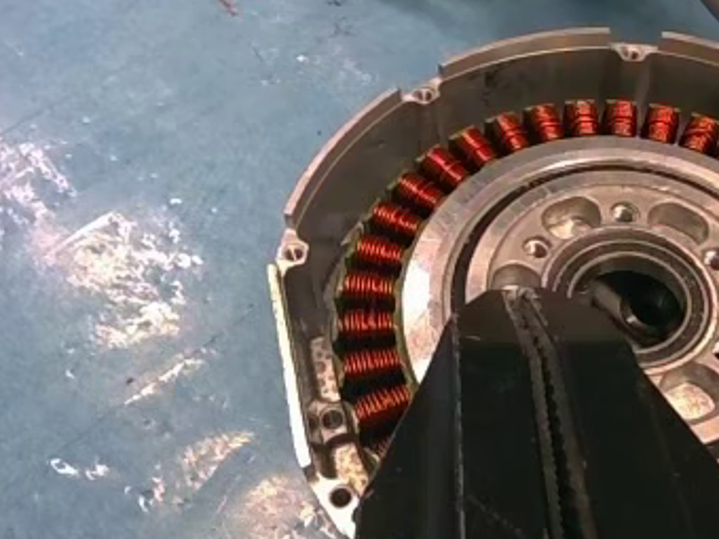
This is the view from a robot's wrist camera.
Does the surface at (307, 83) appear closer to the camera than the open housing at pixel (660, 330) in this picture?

Nope

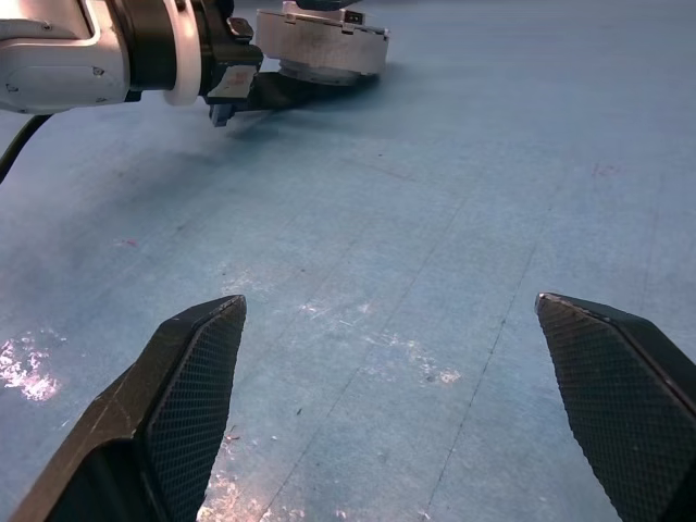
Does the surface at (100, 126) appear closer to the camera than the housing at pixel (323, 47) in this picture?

Nope

